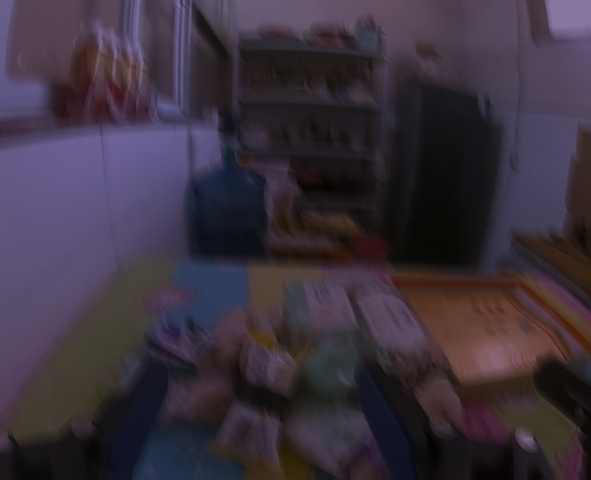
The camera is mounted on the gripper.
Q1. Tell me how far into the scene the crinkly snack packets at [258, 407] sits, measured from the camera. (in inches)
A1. 8.4 inches.

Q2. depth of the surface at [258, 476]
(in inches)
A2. 7.5 inches.

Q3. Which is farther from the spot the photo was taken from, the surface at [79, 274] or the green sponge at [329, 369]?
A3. The surface at [79, 274].

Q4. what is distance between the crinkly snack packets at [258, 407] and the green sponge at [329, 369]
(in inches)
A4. 2.6 inches.

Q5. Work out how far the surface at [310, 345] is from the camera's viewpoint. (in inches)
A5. 11.1 inches.

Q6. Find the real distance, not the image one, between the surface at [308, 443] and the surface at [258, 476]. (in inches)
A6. 1.9 inches.

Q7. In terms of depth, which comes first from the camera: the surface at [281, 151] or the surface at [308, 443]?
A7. The surface at [308, 443].

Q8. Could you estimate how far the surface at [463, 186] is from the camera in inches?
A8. 77.7 inches.

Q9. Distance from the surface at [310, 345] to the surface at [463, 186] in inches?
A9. 83.4 inches.

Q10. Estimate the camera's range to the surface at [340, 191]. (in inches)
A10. 86.6 inches.

